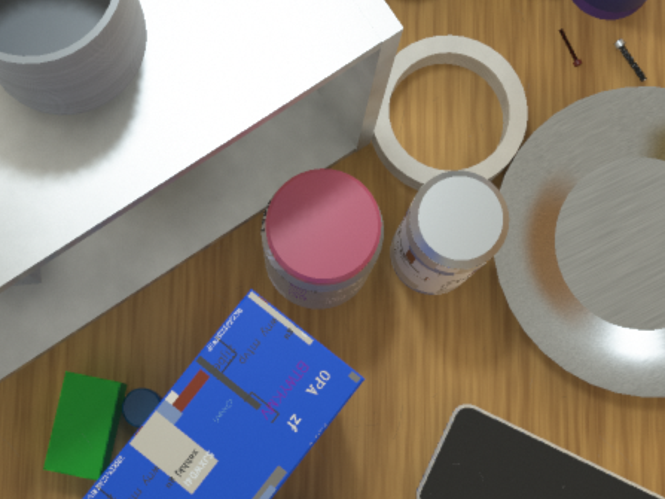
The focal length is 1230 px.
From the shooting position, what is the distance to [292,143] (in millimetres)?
782

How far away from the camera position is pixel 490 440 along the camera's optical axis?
2.501 feet

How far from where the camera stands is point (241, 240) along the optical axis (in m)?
0.783

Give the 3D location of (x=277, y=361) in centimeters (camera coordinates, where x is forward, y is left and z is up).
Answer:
(47.1, 2.1, -4.3)

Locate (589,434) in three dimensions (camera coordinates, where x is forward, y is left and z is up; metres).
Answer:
(0.773, -0.161, -0.115)

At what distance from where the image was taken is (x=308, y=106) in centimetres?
78.6

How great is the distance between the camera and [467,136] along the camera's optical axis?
798mm

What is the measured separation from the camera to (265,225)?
0.678 m

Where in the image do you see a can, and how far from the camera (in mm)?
(450, 231), 652 mm

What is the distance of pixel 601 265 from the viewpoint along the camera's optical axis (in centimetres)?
78.5

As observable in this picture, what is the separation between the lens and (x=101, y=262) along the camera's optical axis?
0.766 meters
